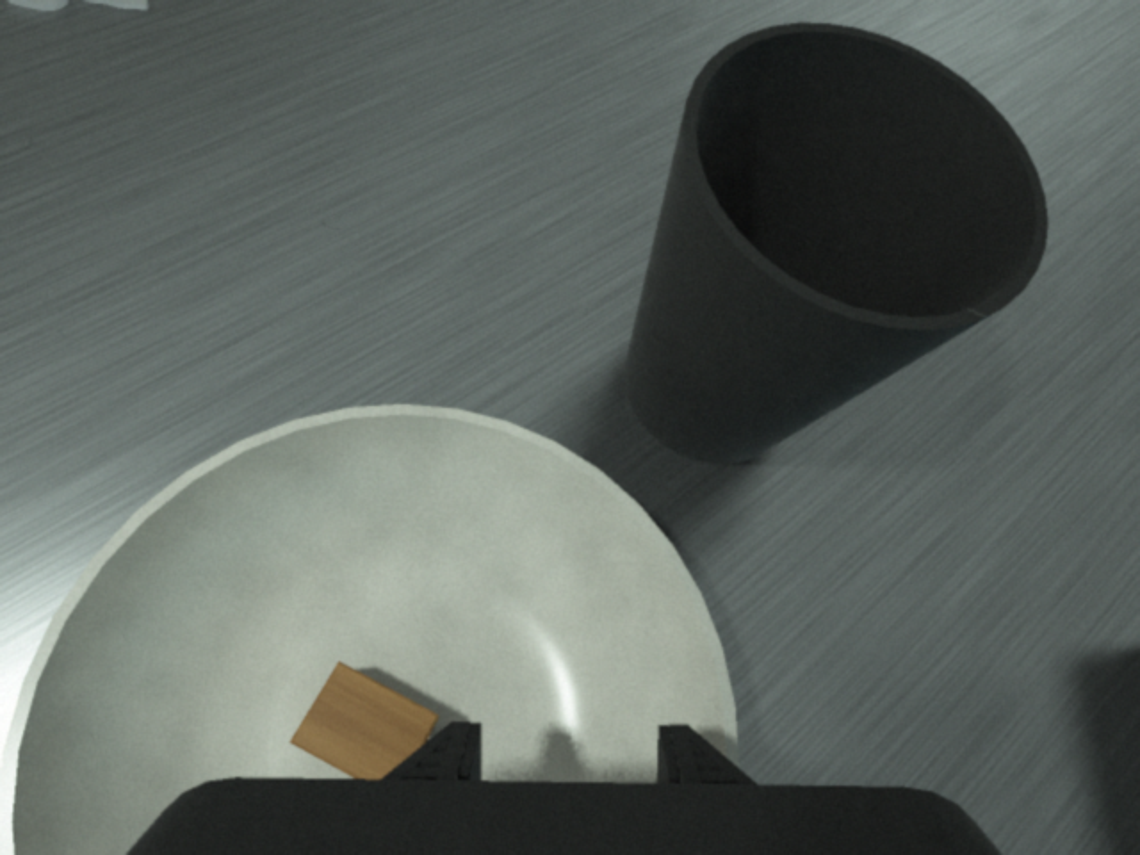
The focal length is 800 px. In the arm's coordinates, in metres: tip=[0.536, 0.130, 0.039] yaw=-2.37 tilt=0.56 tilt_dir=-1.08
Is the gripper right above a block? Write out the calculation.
Block: pixel (362, 725)
Going straight down, the gripper lands at: (534, 766)
Gap right in the image ≈ -0.045 m
Gap up in the image ≈ 0.009 m
Image right, in the arm's axes = (cos(yaw), sin(yaw)) = (cos(-2.37), sin(-2.37)) = (-0.717, -0.697)
Image up, in the arm's axes = (-sin(yaw), cos(yaw)) = (0.697, -0.717)
Move = gap right × image right + gap up × image up = -0.045 × (-0.717, -0.697) + 0.009 × (0.697, -0.717) = (0.039, 0.025) m
Goal = tip + move = (0.536, 0.130) + (0.039, 0.025) = (0.575, 0.155) m
Distance to move = √(0.039² + 0.025²) = 0.046 m
Lined up (within 0.02 m)? 0.046 ≥ 0.02, so no
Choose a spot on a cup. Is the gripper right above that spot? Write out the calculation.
Cup: pixel (836, 211)
Going straight down, the gripper lands at: (534, 766)
Gap right in the image ≈ 0.078 m
Gap up in the image ≈ 0.152 m
Image right, in the arm's axes = (cos(yaw), sin(yaw)) = (cos(-2.37), sin(-2.37)) = (-0.717, -0.697)
Image up, in the arm's axes = (-sin(yaw), cos(yaw)) = (0.697, -0.717)
Move = gap right × image right + gap up × image up = 0.078 × (-0.717, -0.697) + 0.152 × (0.697, -0.717) = (0.050, -0.163) m
Goal = tip + move = (0.536, 0.130) + (0.050, -0.163) = (0.586, -0.033) m
Distance to move = √(0.050² + (-0.163)²) = 0.170 m
Lined up (within 0.02 m)? 0.170 ≥ 0.02, so no
